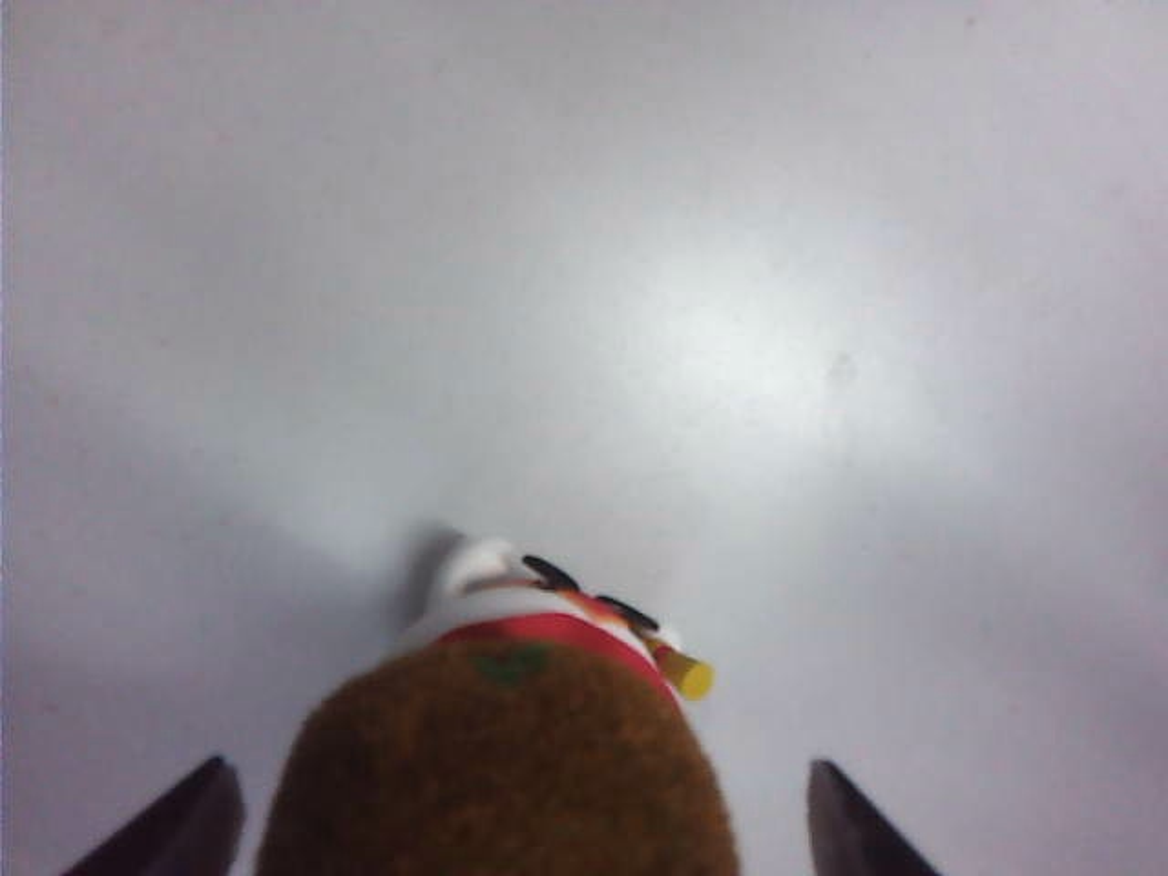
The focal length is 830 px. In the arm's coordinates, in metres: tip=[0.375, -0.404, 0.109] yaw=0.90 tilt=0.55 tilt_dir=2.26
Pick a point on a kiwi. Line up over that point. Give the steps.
Kiwi: at (502, 769)
Going straight down, the gripper lands at: (518, 772)
Error right in the picture ≈ -0.002 m
Error up in the picture ≈ 0.009 m
Picture right, in the arm's axes = (cos(yaw), sin(yaw)) = (cos(0.90), sin(0.90)) = (0.622, 0.783)
Picture up, in the arm's axes = (-sin(yaw), cos(yaw)) = (-0.783, 0.622)
Move = error right × picture right + error up × picture up = -0.002 × (0.622, 0.783) + 0.009 × (-0.783, 0.622) = (-0.008, 0.004) m
Target = tip + move = (0.375, -0.404) + (-0.008, 0.004) = (0.367, -0.400) m
Length of the move = √((-0.008)² + 0.004²) = 0.009 m
Lined up before moving (within 0.02 m)? 0.009 < 0.02, so yes
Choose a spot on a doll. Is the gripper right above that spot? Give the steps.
Doll: at (550, 612)
Going straight down, the gripper lands at: (518, 772)
Error right in the picture ≈ 0.006 m
Error up in the picture ≈ 0.011 m
Picture right, in the arm's axes = (cos(yaw), sin(yaw)) = (cos(0.90), sin(0.90)) = (0.622, 0.783)
Picture up, in the arm's axes = (-sin(yaw), cos(yaw)) = (-0.783, 0.622)
Move = error right × picture right + error up × picture up = 0.006 × (0.622, 0.783) + 0.011 × (-0.783, 0.622) = (-0.005, 0.012) m
Target = tip + move = (0.375, -0.404) + (-0.005, 0.012) = (0.370, -0.392) m
Length of the move = √((-0.005)² + 0.012²) = 0.013 m
Lined up (within 0.02 m)? 0.013 < 0.02, so yes
